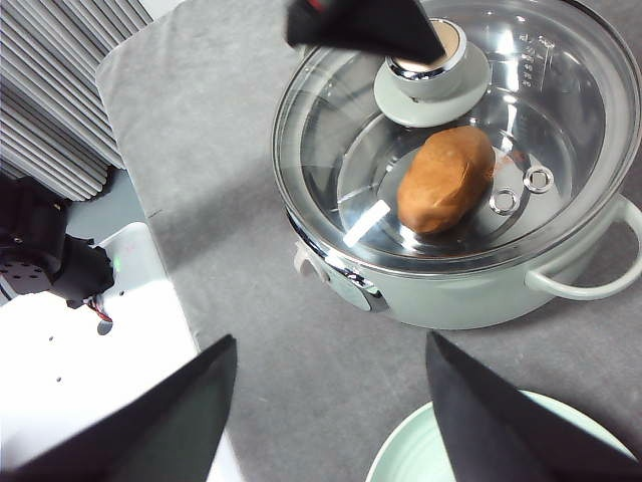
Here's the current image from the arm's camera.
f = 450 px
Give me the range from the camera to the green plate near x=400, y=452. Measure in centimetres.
34.2 centimetres
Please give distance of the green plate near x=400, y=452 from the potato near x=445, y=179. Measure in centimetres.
20.6 centimetres
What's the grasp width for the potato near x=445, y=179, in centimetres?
6.0 centimetres
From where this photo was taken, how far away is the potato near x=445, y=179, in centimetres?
32.7 centimetres
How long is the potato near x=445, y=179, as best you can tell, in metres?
0.090 metres
